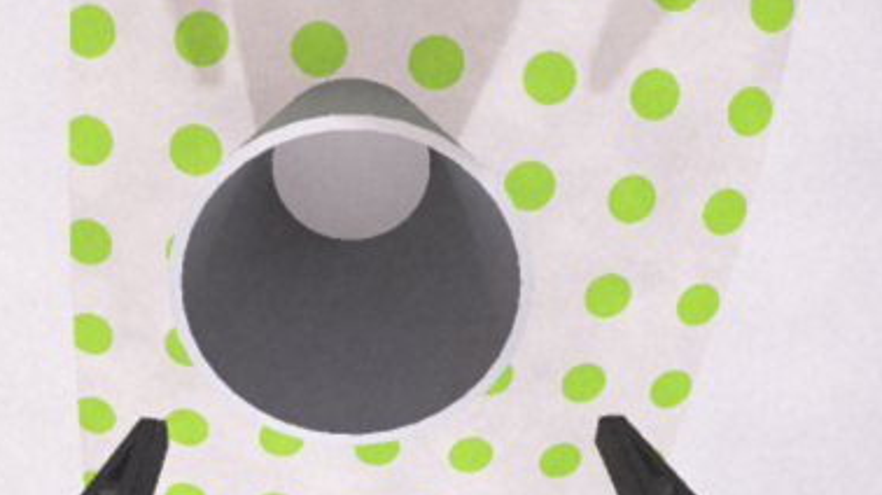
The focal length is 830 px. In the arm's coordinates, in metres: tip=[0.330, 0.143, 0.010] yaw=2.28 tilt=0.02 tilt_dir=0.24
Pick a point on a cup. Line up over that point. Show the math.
Cup: pixel (351, 272)
Spot straight below the gripper: (380, 348)
Offset right in the image: about -0.008 m
Offset up in the image: about 0.004 m
Image right, in the arm's axes = (cos(yaw), sin(yaw)) = (cos(2.28), sin(2.28)) = (-0.651, 0.759)
Image up, in the arm's axes = (-sin(yaw), cos(yaw)) = (-0.759, -0.651)
Move = offset right * image right + offset up * image up = -0.008 * (-0.651, 0.759) + 0.004 * (-0.759, -0.651) = (0.002, -0.009) m
Target = tip + move = (0.330, 0.143) + (0.002, -0.009) = (0.332, 0.134) m
Distance to move = sqrt(0.002^2 + (-0.009)^2) = 0.009 m
Lined up before moving (within 0.02 m)? 0.009 < 0.02, so yes
